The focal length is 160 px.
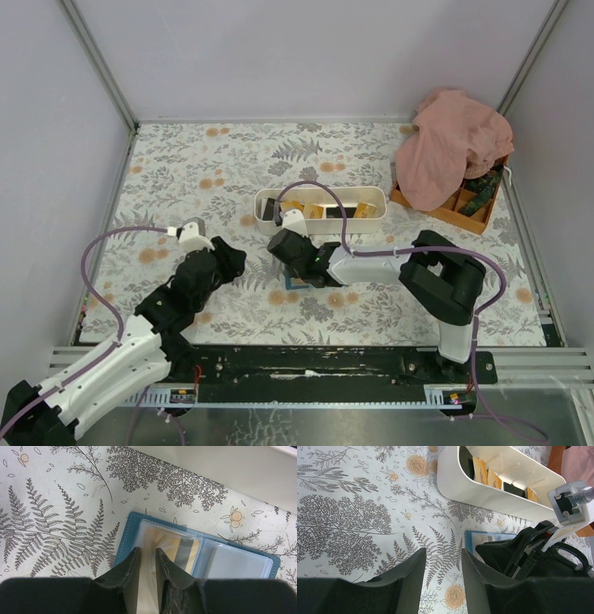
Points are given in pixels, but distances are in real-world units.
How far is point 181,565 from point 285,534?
0.11 metres

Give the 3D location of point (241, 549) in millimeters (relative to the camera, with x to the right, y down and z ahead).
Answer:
(94, 19, 160)

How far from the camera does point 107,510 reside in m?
0.16

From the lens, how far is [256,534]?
6.27 inches

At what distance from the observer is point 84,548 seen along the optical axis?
0.16 metres

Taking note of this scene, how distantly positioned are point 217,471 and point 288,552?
0.11 meters

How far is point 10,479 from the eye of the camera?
15.4 centimetres

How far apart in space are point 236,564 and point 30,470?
221 mm

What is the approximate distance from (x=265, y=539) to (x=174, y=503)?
99mm

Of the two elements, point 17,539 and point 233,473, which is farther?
point 17,539

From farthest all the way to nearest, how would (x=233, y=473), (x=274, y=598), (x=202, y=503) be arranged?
(x=202, y=503) > (x=233, y=473) > (x=274, y=598)

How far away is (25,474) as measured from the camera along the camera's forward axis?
6.03 inches

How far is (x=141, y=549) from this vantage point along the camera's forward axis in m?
0.16

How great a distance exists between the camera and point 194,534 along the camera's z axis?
0.16 meters

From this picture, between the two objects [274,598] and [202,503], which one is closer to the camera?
[274,598]

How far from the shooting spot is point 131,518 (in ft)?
0.52

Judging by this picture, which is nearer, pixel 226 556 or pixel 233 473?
pixel 233 473

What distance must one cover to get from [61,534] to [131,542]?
7.0cm

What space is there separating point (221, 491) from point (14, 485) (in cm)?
20.0

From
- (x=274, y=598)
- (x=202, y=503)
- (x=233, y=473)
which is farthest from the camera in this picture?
(x=202, y=503)

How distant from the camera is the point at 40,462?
0.499 ft

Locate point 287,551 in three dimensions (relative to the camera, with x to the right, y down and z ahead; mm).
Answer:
(142, 22, 161)

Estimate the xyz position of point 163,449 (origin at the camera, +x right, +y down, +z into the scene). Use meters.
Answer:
(0.013, -0.070, 0.140)
